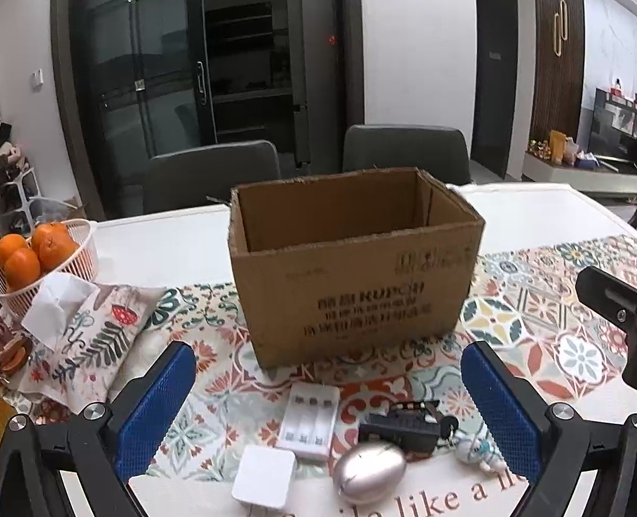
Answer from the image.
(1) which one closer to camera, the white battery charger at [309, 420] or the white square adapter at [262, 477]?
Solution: white square adapter
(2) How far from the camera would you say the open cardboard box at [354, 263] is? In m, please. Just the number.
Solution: 0.262
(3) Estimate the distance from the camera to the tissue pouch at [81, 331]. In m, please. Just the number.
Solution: 0.289
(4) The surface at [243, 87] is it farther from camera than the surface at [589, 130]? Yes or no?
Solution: No
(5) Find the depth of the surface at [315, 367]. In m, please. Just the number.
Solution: 0.329
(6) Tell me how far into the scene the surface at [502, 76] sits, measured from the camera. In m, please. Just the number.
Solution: 2.452
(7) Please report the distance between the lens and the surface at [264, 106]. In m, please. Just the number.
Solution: 1.602
